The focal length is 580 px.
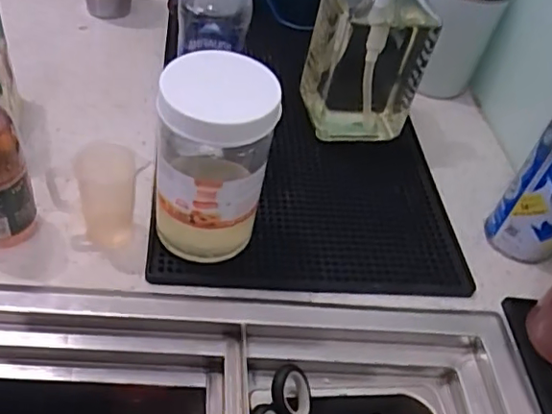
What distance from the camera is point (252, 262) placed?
52.2cm

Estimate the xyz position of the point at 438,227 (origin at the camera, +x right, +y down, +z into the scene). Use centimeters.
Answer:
(15.8, 1.9, 59.6)

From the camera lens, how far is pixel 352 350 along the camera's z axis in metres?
0.51

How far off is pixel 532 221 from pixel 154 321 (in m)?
0.35

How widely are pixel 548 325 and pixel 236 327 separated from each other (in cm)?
25.6

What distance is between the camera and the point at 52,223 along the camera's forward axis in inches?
20.63

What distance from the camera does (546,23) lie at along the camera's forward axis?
0.70 meters

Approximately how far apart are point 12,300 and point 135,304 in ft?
0.33

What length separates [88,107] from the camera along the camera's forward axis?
2.063 feet

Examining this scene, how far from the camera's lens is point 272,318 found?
499 millimetres

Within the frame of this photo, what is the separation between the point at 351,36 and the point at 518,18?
264 millimetres

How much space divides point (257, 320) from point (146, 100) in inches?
11.88

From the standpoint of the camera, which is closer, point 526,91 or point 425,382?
point 425,382

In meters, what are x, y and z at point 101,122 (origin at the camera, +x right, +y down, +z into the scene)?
(-0.189, -0.091, 0.612)

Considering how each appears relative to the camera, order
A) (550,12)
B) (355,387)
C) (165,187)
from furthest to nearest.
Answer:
(550,12) > (355,387) > (165,187)

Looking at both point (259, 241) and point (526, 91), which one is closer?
point (259, 241)

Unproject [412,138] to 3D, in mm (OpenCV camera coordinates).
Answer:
(148, -76, 660)

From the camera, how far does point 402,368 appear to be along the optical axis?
0.53 metres

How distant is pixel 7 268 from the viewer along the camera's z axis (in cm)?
48.4

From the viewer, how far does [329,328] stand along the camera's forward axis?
1.668 ft

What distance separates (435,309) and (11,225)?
1.231 feet

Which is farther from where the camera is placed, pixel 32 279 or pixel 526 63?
pixel 526 63

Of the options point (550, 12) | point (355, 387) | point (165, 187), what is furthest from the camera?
point (550, 12)
